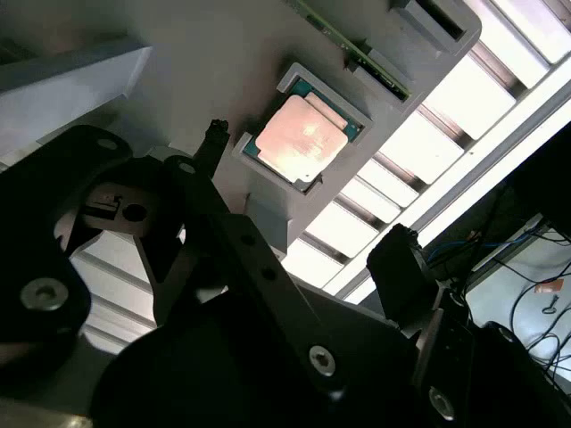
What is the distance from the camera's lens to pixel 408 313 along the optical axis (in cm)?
12.1

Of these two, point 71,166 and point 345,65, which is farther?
point 345,65

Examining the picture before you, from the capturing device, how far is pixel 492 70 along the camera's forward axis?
0.21m

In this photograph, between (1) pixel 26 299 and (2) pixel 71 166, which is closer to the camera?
(1) pixel 26 299

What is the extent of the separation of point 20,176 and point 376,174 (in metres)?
0.22

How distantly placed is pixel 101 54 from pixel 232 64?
7.2 cm

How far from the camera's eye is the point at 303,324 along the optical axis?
69mm

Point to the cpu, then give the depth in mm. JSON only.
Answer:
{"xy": [303, 137], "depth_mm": 218}

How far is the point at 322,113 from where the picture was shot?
0.688 feet

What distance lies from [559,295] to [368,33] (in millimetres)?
1479

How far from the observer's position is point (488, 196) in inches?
47.36

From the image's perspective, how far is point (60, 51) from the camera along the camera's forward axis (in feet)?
0.69

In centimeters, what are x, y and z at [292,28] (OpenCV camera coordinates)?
(0.5, -10.4, 19.9)

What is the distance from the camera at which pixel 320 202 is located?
26.0 centimetres

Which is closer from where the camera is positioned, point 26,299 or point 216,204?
point 26,299

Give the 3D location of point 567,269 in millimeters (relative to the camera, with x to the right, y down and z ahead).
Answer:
(968, 196, 1192)

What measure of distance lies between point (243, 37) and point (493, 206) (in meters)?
1.25

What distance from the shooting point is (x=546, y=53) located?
0.21 m
